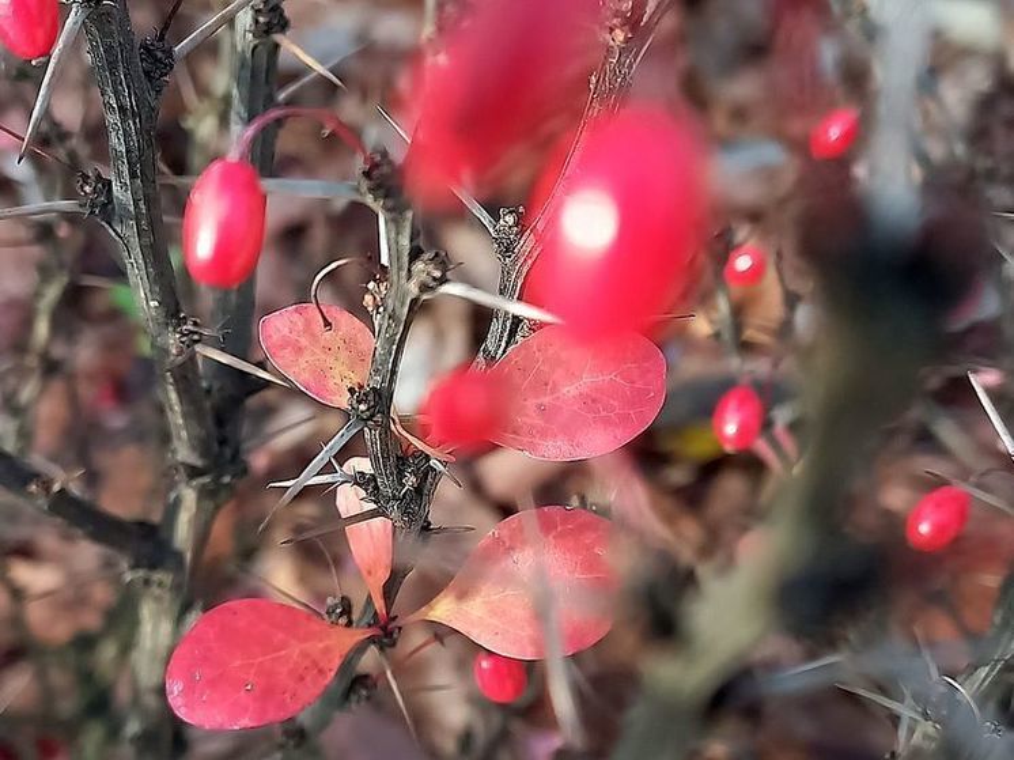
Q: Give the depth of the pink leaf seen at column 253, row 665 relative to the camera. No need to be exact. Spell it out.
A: one hundred twenty-three millimetres
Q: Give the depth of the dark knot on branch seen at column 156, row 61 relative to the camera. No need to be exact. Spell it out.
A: one hundred eight millimetres
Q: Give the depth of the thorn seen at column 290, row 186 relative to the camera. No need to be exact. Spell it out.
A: one hundred four millimetres
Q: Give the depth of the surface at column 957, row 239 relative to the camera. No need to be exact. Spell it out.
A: one hundred fifty-nine millimetres
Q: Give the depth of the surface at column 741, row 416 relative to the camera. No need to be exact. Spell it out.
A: one hundred sixty-seven millimetres
